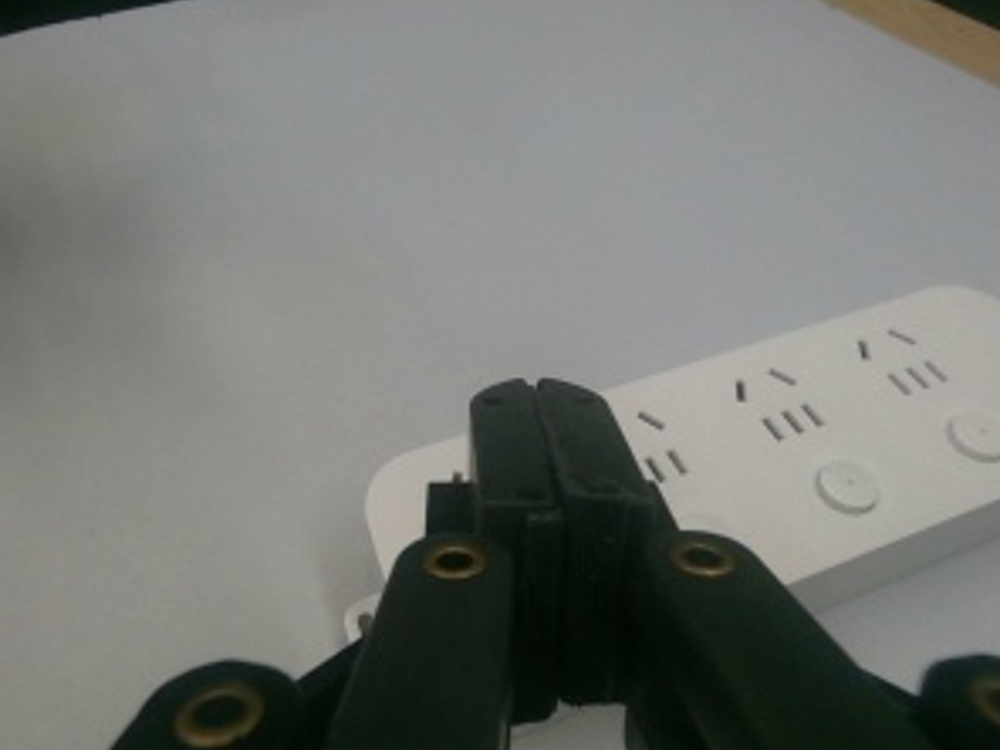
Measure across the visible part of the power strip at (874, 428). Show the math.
Physical span ≈ 7.3 cm
Endpoints: (840, 317), (917, 566)
Span in the image = √((917 − 840)² + (566 − 317)²) = 261 px
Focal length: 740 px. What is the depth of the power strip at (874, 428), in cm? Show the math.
Distance = focal length × physical span / span in the image = 740 × 7.3 / 261 = 20.7 cm
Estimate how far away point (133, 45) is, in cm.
40.1
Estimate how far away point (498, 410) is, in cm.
10.0
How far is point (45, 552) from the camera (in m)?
0.208
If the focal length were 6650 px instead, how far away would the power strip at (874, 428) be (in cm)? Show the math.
Distance = focal length × physical span / span in the image = 6650 × 7.3 / 261 = 186.0 cm
